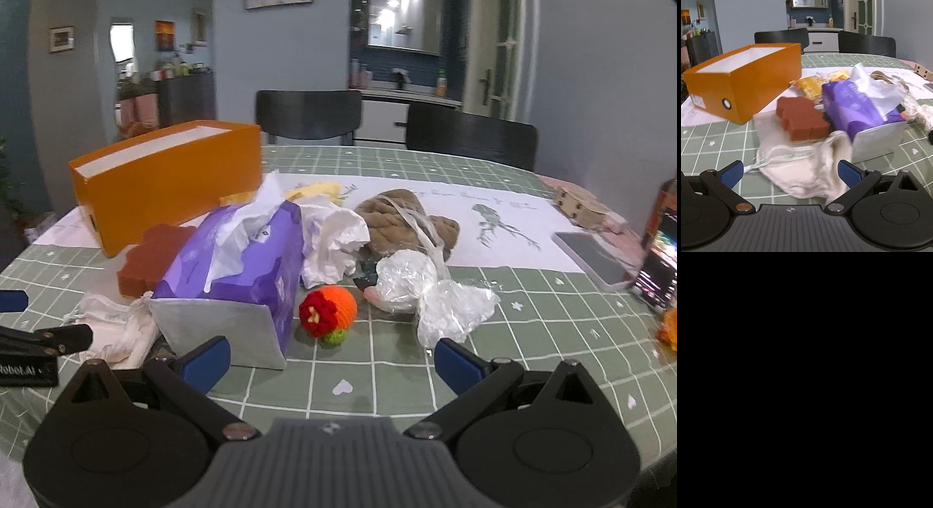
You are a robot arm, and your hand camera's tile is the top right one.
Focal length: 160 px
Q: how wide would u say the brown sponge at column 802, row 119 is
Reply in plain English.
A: The physical width of the brown sponge at column 802, row 119 comes out to 7.4 centimetres.
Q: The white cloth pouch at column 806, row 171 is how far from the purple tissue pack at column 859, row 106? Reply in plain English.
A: Going straight from the purple tissue pack at column 859, row 106 to the white cloth pouch at column 806, row 171 covers 11.9 centimetres.
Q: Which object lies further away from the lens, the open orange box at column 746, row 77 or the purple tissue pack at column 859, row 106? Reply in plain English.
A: Between the open orange box at column 746, row 77 and the purple tissue pack at column 859, row 106, the object deeper in the scene is the open orange box.
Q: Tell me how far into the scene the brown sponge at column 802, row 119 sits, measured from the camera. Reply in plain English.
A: The brown sponge at column 802, row 119 is at a depth of 25.0 centimetres.
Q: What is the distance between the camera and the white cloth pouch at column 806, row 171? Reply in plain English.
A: From where the picture was taken, the white cloth pouch at column 806, row 171 is about 21.3 centimetres away.
